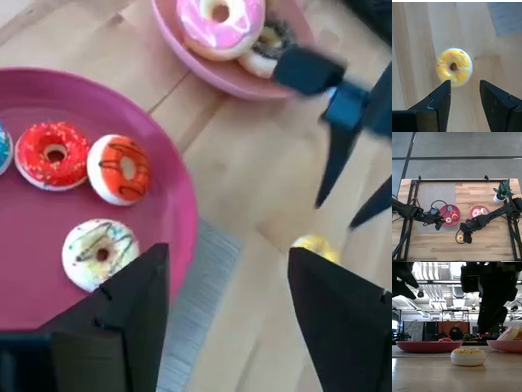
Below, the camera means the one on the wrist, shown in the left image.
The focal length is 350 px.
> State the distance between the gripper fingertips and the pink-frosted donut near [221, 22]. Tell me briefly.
About 0.28 meters.
